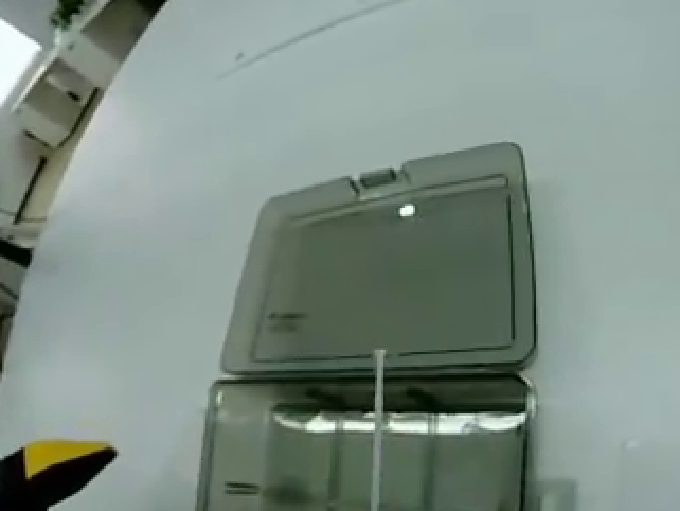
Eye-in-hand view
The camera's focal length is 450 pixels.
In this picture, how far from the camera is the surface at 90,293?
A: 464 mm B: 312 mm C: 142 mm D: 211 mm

A

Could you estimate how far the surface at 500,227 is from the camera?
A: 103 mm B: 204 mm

B

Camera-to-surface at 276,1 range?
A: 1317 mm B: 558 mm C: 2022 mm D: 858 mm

B

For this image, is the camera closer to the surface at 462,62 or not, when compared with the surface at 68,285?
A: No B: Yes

B

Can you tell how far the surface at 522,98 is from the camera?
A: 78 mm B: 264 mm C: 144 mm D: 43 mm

B

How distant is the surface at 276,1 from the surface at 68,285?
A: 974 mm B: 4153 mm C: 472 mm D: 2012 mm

C

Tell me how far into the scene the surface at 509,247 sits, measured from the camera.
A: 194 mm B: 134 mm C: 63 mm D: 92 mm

A

